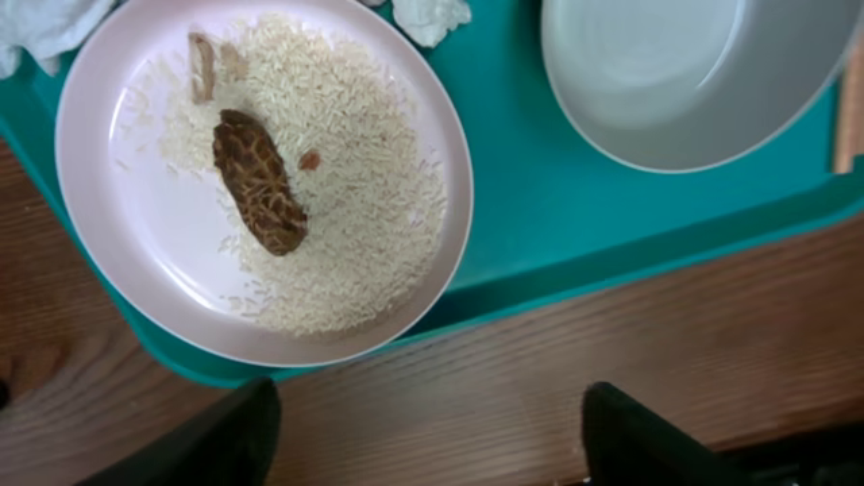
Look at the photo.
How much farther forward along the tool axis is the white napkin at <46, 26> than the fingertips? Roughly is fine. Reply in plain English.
About 0.13 metres, forward only.
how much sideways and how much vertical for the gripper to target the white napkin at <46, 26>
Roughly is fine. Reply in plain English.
Just 0.16 metres to the left and 0.07 metres up.
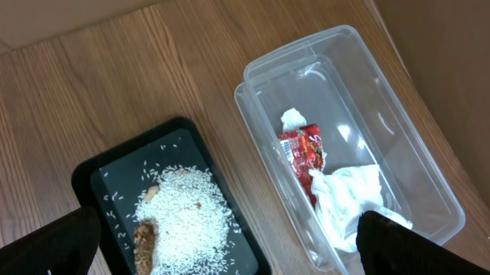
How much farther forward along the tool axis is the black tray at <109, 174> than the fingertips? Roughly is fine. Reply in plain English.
About 0.26 metres, forward only.
